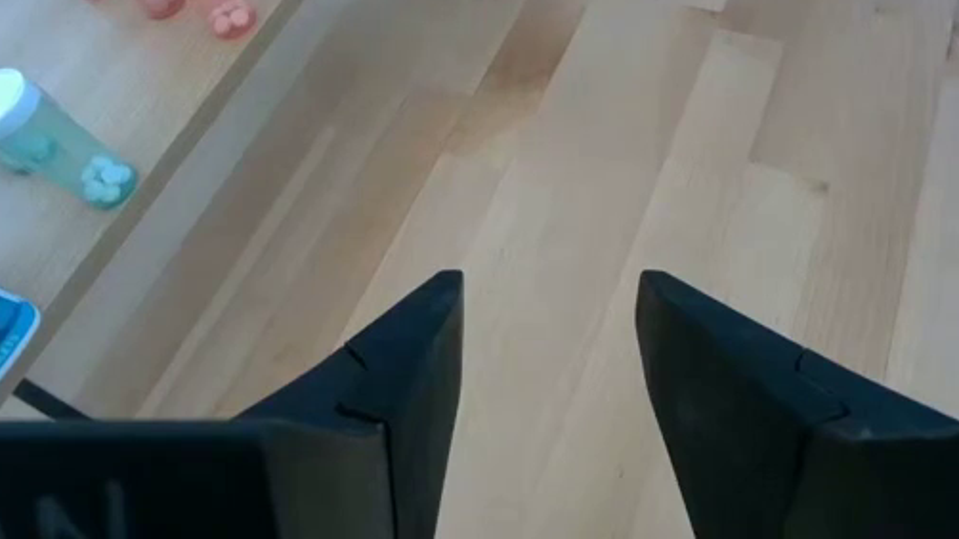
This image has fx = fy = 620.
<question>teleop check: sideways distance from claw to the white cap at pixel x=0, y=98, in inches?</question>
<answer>Roughly 7.0 inches left for the white cap at pixel x=0, y=98.</answer>
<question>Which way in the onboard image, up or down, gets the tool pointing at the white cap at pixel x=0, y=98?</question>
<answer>Camera frame says up.</answer>
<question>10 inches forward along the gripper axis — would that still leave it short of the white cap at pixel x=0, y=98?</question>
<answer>No.</answer>
